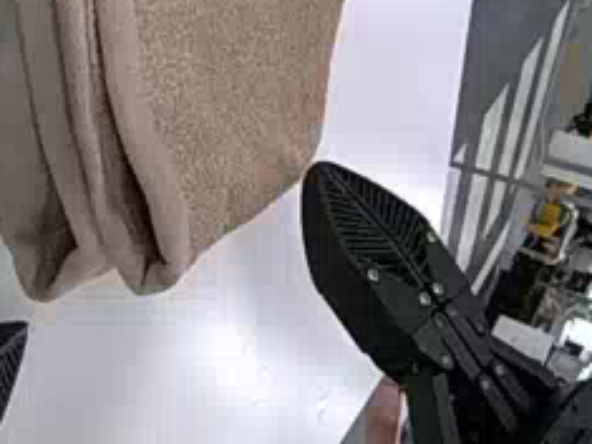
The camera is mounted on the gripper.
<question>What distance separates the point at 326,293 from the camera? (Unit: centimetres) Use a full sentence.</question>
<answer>Along the camera's viewing axis, the point at 326,293 is 23.1 centimetres out.</answer>
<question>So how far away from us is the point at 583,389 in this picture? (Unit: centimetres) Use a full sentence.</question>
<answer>Relative to the camera, the point at 583,389 sits at a depth of 22.5 centimetres.</answer>
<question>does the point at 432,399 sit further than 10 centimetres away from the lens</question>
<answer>Yes.</answer>
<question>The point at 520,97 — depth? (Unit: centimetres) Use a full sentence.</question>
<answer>Seen from the camera, the point at 520,97 lies at a depth of 524.3 centimetres.</answer>
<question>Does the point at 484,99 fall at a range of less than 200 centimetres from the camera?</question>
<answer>No.</answer>
